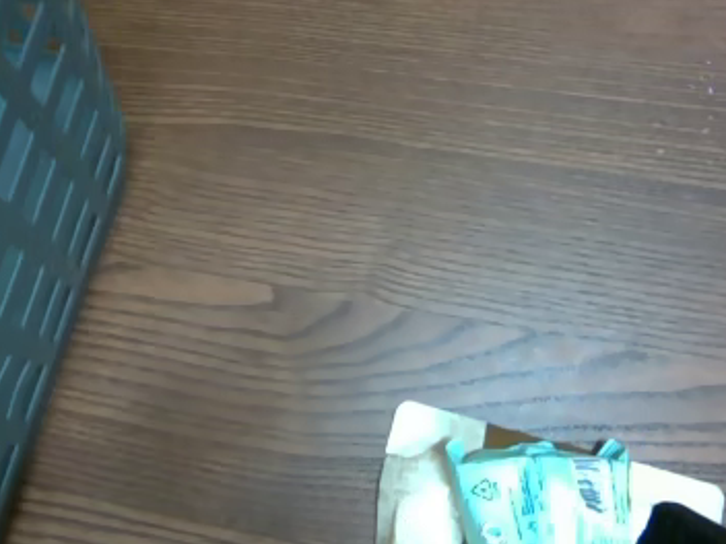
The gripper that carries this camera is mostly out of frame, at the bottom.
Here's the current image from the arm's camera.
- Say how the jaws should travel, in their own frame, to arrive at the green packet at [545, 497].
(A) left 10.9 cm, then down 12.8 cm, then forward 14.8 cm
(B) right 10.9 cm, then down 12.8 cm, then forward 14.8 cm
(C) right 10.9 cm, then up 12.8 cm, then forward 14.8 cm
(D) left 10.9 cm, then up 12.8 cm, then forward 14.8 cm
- B
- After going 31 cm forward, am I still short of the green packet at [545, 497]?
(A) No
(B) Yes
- A
